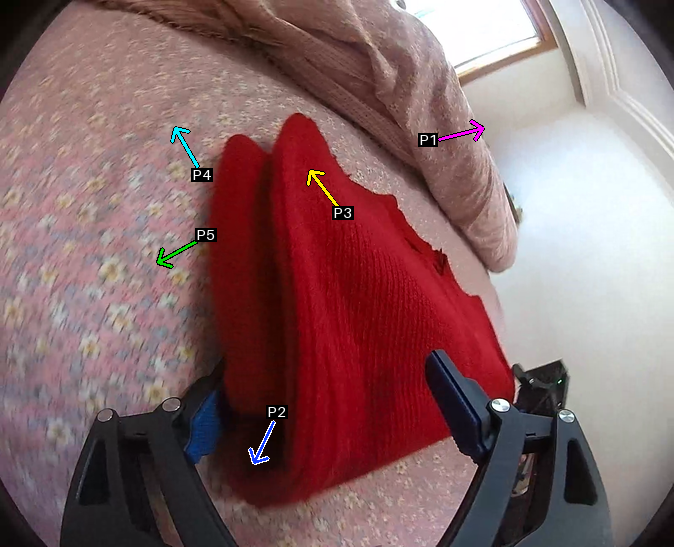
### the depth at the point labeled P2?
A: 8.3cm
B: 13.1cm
A

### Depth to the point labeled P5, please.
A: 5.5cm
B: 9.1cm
B

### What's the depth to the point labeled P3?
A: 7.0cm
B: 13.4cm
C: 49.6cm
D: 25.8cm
B

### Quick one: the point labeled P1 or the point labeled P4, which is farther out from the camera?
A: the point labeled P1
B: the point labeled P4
A

